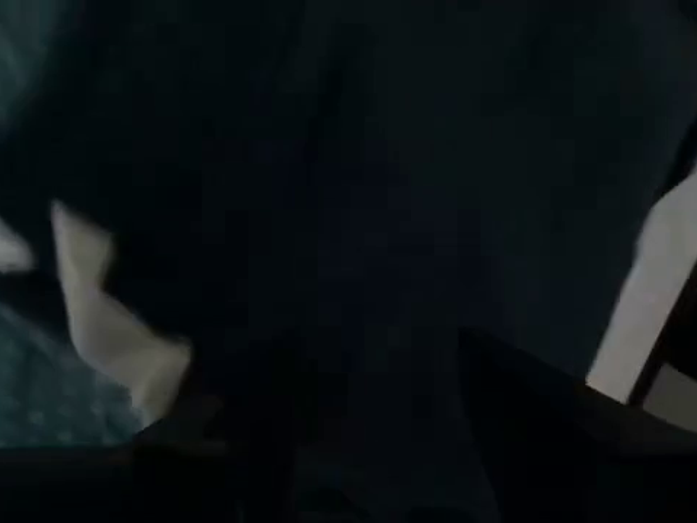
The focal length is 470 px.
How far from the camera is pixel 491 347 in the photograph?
0.091 m

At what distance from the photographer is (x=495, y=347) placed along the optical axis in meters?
0.091

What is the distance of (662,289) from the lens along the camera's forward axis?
296 millimetres

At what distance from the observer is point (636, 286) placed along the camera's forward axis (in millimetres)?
291

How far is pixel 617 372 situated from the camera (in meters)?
0.290

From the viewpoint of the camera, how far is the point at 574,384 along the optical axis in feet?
0.246

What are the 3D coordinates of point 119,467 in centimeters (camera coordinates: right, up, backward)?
(-1.7, -1.5, -3.4)

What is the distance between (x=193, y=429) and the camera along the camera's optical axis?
60mm

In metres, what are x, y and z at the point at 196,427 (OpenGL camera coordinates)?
(-0.020, -0.022, -0.060)

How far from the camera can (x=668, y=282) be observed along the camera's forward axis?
297 millimetres

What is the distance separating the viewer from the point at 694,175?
30.2 centimetres

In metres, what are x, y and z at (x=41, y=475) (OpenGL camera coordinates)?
(-0.023, -0.016, -0.034)
